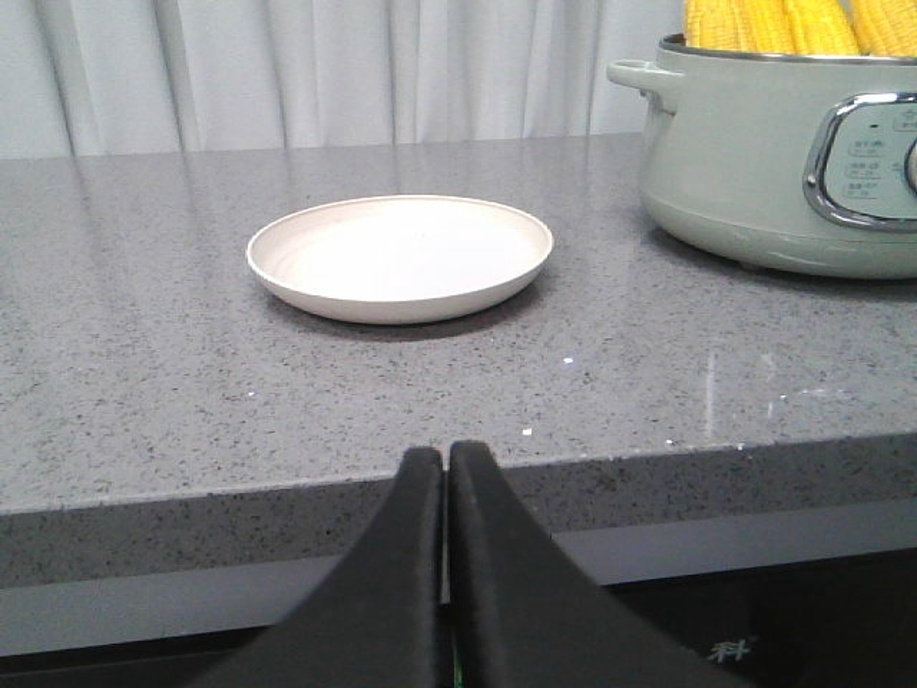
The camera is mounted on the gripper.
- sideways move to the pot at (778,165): Right by 198 mm.
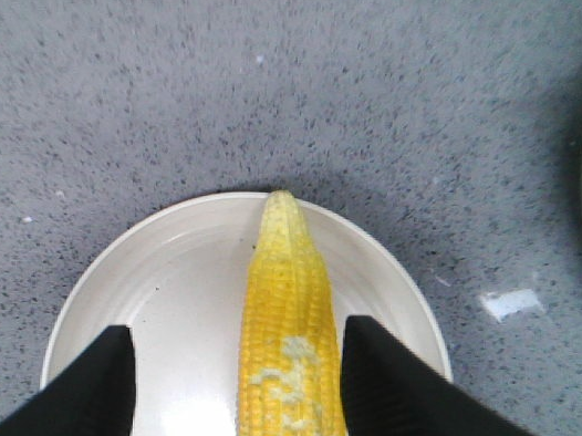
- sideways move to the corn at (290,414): Right by 24 mm.
